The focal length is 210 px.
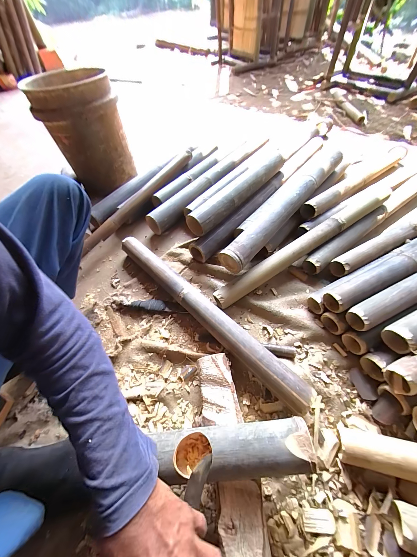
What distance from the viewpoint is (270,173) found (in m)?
0.754

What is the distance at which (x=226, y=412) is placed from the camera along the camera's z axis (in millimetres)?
410

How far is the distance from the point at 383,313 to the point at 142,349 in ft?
1.834

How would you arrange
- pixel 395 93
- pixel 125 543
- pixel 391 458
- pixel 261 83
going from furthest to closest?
pixel 261 83 → pixel 395 93 → pixel 391 458 → pixel 125 543

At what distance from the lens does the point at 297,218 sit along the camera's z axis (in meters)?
0.702

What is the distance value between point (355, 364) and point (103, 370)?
1.703 feet

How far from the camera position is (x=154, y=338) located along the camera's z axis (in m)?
0.557

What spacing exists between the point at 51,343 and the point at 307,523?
0.490 m

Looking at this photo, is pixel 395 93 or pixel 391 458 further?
pixel 395 93

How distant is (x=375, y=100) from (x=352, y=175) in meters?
1.523

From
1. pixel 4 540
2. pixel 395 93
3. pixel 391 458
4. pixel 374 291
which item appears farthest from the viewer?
pixel 395 93

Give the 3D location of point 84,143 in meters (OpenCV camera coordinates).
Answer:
(-0.443, -0.482, 0.752)

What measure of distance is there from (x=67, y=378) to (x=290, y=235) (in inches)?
26.72

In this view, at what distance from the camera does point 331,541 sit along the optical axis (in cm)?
33.5

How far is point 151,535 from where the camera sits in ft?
0.700

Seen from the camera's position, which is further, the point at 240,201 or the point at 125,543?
the point at 240,201

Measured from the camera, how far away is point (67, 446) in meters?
0.341

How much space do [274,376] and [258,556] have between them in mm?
241

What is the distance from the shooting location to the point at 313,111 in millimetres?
1707

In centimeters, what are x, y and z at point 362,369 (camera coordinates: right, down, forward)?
(34.6, 20.4, 47.1)

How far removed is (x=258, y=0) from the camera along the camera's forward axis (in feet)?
4.409

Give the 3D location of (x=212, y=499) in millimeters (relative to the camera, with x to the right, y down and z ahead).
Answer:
(7, 397, 378)
